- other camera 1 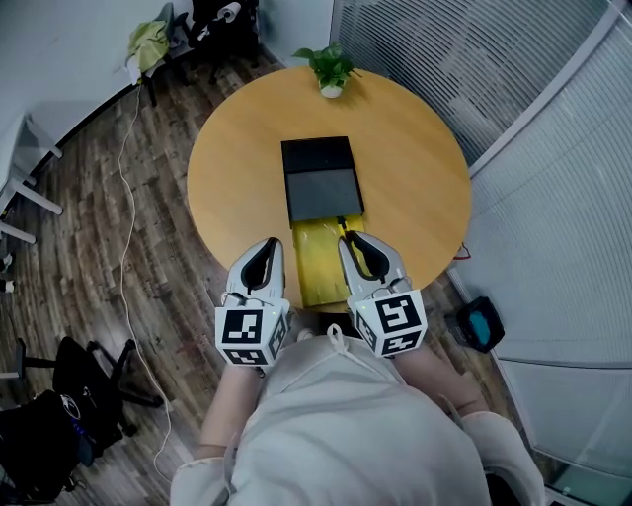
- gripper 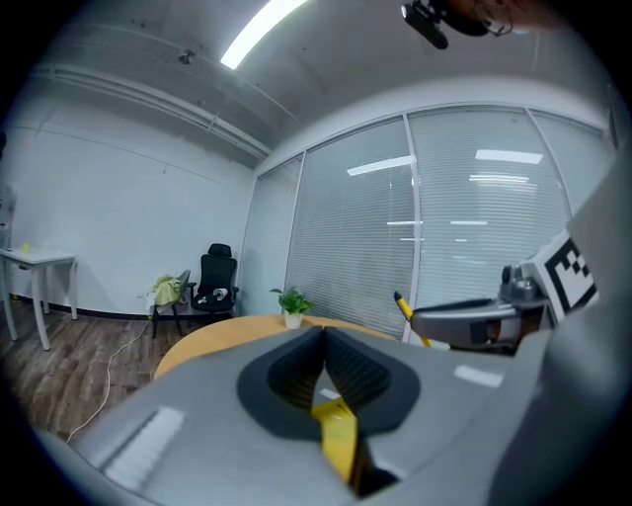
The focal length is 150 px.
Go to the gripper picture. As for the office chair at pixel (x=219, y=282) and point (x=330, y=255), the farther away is the office chair at pixel (x=219, y=282).
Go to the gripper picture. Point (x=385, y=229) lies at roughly 91.4 cm from the camera.
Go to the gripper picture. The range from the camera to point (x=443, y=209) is 70.8 cm.
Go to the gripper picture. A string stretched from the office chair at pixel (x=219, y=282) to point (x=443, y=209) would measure 246.1 cm.
